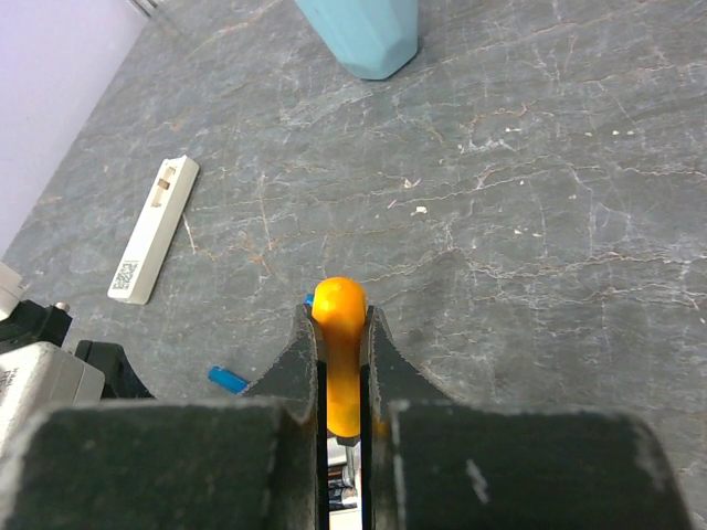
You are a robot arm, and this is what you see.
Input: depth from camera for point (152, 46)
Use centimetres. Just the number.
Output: 64.3
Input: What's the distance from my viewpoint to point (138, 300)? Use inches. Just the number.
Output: 14.8
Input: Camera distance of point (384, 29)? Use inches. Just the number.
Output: 12.1
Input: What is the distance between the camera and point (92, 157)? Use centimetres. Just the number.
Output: 58.3
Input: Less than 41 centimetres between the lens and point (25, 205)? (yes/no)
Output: No.
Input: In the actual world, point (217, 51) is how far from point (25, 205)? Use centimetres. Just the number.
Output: 40.1
